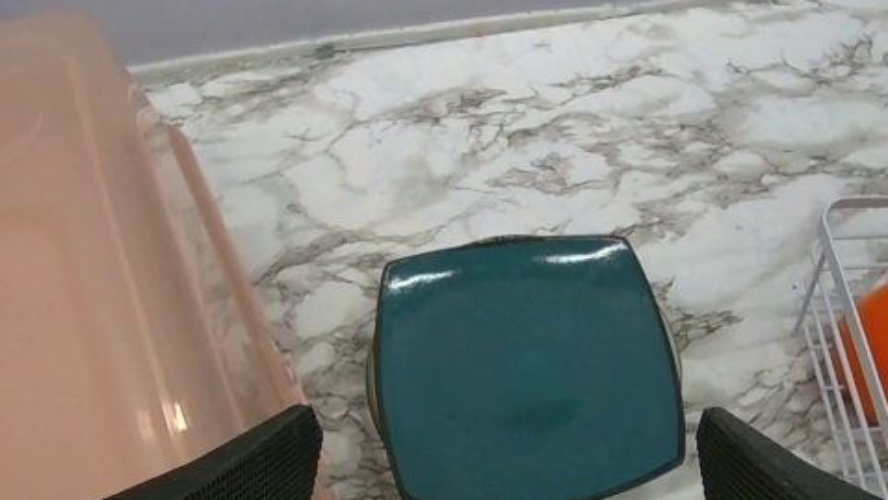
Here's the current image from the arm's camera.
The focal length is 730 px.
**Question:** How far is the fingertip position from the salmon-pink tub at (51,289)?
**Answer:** approximately 0.221 meters

